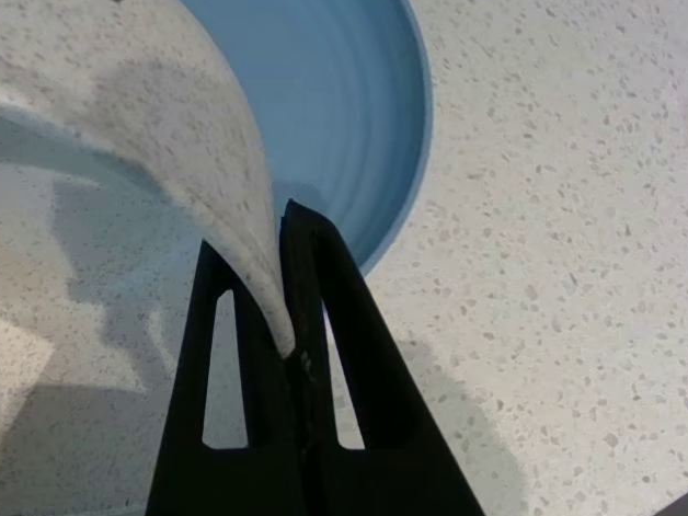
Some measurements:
1. How much more depth does the worktop at pixel column 607, row 187 have than point column 285, row 170, in millimeters? No need to be exact. Just the number.
56
2. point column 552, row 41 vs point column 591, row 341, which is further away
point column 552, row 41
3. Is it point column 454, row 49 or point column 412, row 98 that's closer to the camera?
point column 412, row 98
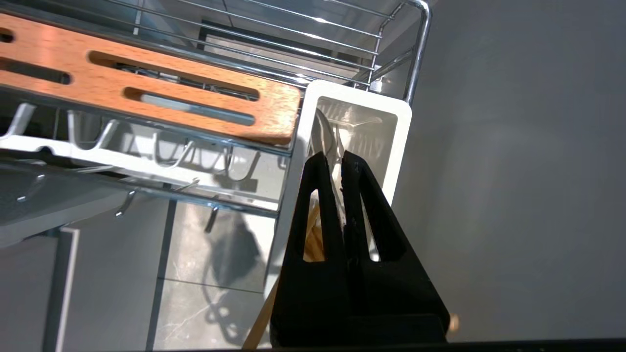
4. point column 181, row 333 vs point column 254, row 105, which is further away
point column 181, row 333
5. Is it point column 228, row 317 or point column 228, row 84 that's closer to the camera?
point column 228, row 84
